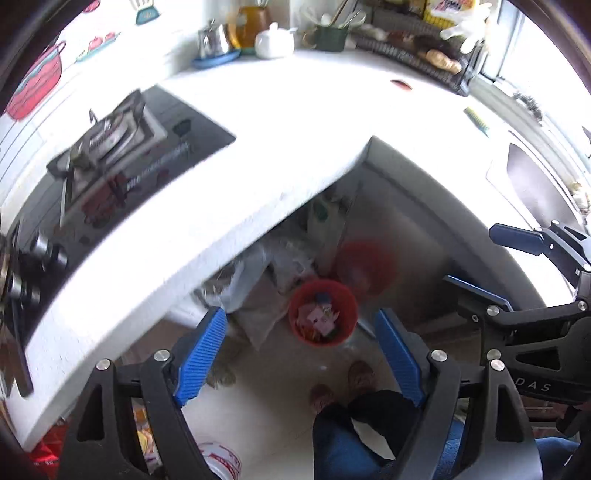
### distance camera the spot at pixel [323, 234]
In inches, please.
approximately 22.6 inches

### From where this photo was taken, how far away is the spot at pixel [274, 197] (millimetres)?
approximately 204 millimetres

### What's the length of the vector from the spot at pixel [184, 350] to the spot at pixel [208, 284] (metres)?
approximately 0.362 metres

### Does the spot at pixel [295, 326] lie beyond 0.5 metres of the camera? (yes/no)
yes

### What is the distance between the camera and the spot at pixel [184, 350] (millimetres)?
approximately 74 millimetres

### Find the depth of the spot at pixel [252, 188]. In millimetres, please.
approximately 204 millimetres

